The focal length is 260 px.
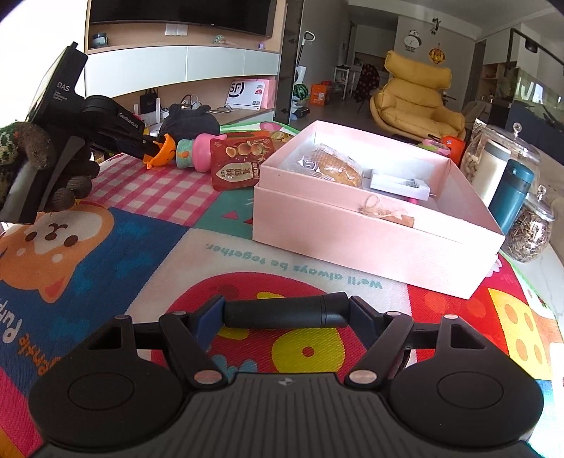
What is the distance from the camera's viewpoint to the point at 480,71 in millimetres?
3056

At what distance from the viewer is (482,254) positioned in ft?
0.525

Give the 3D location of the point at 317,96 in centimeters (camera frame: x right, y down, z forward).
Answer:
(51.3, -223.3, 375.4)

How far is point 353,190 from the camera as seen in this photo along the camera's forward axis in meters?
0.171

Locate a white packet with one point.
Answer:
[399, 184]

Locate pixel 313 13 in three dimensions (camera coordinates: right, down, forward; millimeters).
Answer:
(394, -3148, 2688)

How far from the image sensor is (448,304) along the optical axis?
182 mm

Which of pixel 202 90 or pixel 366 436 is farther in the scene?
pixel 202 90

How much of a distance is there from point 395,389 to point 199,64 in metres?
1.509

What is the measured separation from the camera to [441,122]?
1.631 m

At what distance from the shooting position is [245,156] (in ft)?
0.991

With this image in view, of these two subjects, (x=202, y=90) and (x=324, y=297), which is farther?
(x=202, y=90)

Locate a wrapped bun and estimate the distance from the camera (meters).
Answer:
[333, 166], 0.269 meters

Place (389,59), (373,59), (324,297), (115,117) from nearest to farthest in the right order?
1. (324,297)
2. (115,117)
3. (389,59)
4. (373,59)

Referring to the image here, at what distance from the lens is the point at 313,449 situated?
3.5 cm

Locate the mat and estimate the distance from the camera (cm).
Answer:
(105, 253), 18.7 cm

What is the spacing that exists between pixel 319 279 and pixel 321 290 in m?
0.011

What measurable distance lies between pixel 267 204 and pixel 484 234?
167mm

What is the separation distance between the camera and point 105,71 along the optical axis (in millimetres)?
662

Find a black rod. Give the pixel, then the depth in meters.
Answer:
(286,312), 0.139 meters

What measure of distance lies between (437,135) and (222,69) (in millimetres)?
1488
